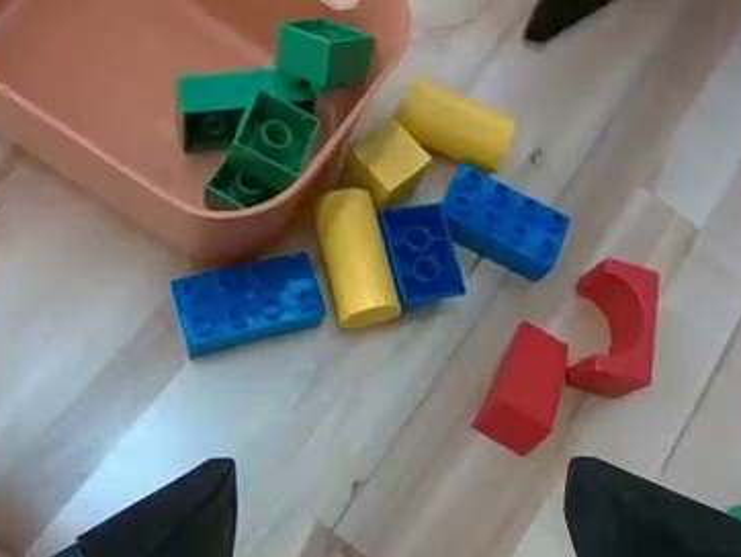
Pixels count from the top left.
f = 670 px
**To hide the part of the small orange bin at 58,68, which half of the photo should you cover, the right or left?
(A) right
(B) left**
(B) left

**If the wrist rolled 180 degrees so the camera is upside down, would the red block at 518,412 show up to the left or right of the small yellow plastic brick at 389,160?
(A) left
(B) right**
(A) left

